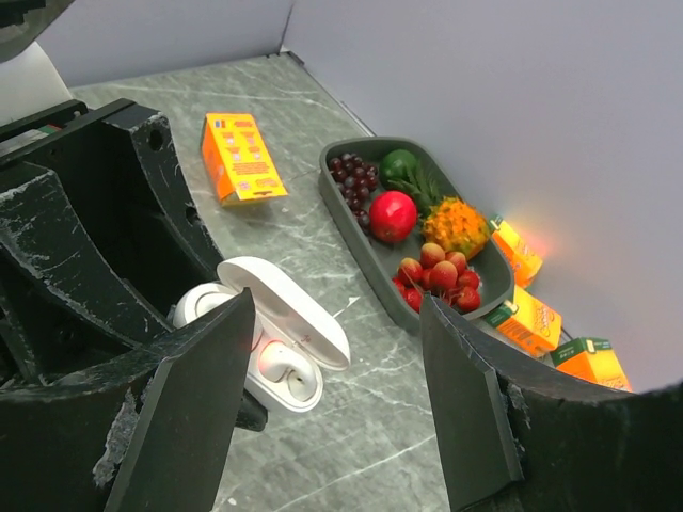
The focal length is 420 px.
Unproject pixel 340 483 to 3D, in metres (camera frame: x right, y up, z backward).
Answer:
(-0.009, -0.262, -0.474)

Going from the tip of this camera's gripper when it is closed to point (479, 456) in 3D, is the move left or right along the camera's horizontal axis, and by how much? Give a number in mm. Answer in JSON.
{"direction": "right", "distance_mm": 31}

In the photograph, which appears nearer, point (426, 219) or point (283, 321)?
point (283, 321)

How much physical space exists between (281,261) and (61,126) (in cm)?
46.9

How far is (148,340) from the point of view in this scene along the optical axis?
14.4cm

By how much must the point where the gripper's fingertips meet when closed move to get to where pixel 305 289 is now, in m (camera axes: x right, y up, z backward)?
(-0.056, -0.032, -0.446)

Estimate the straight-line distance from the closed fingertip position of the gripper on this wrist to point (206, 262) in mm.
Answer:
58

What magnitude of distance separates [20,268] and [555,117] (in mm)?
701

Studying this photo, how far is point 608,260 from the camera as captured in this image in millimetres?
682

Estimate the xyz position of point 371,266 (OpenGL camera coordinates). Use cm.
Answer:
(3.3, -1.8, -61.1)

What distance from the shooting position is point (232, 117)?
2.033ft

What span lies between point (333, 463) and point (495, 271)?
1.344 feet

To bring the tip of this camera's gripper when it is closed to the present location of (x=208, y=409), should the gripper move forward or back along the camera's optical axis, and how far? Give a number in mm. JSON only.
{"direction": "back", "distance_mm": 43}

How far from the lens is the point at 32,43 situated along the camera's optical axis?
124 mm

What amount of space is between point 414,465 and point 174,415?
0.506 metres

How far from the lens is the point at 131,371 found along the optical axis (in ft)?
0.266

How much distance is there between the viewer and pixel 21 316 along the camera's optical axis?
0.129 metres

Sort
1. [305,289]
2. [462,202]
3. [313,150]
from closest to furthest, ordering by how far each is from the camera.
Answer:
[305,289] < [462,202] < [313,150]

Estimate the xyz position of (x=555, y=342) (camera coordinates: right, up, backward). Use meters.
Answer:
(0.334, -0.145, -0.676)

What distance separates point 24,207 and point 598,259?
769 mm

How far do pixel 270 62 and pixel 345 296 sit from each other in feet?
1.770

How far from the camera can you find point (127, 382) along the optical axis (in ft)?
0.240

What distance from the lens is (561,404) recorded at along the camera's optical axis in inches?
1.98

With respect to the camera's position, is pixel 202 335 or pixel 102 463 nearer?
pixel 102 463

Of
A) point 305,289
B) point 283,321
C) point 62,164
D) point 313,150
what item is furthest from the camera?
point 313,150

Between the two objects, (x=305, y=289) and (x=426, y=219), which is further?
(x=426, y=219)

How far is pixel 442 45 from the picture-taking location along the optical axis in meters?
0.705
